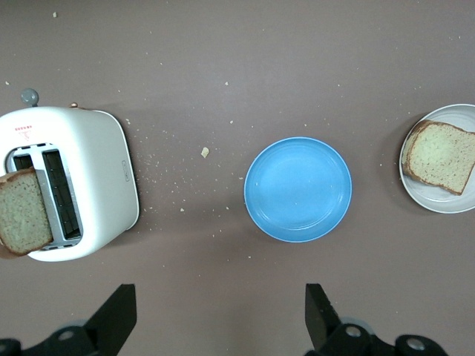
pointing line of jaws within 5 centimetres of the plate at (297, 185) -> No.
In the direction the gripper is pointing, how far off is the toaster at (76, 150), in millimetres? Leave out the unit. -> 234
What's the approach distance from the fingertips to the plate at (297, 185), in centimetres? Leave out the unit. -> 38.5
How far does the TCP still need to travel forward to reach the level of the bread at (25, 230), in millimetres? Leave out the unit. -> 208
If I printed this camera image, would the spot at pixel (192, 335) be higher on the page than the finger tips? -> No.
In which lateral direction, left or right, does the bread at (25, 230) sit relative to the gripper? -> left
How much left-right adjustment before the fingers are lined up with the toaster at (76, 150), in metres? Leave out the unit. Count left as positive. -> 0.213
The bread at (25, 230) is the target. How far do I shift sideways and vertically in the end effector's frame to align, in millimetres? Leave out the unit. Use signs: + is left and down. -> 271, 21
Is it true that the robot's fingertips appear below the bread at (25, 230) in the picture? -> Yes.
